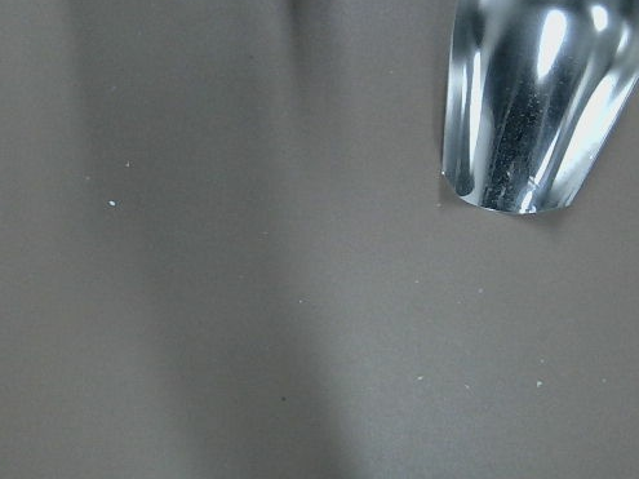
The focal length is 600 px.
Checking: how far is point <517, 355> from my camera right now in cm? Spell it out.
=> Thirty-three centimetres
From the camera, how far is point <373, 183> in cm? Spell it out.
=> Thirty-three centimetres
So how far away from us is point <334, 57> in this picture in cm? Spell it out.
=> Thirty-two centimetres
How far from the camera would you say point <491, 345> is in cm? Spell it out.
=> Thirty-three centimetres
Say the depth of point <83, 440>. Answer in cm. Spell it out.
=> Thirty-six centimetres
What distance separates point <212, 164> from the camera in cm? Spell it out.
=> Thirty-four centimetres
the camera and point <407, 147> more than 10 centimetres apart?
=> Yep
